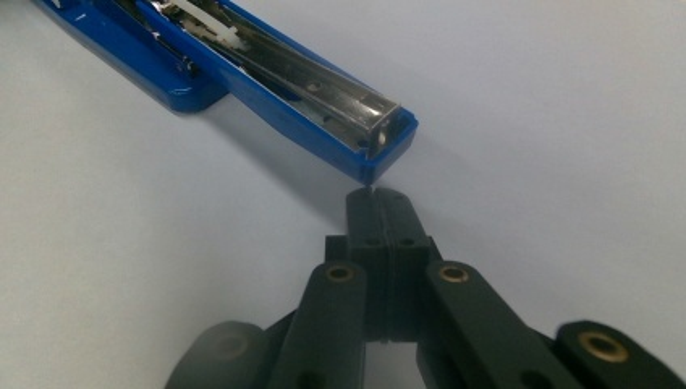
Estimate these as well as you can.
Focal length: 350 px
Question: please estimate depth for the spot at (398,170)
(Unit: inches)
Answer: Maybe 5.4 inches.

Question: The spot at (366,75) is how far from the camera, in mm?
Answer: The depth is 161 millimeters.

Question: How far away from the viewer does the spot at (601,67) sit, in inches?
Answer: Close to 6.8 inches.

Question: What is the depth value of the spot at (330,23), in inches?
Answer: It's about 7.0 inches away.

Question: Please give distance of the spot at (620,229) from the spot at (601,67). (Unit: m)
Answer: They're about 0.091 meters apart.

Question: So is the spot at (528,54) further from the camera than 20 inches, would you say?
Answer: No

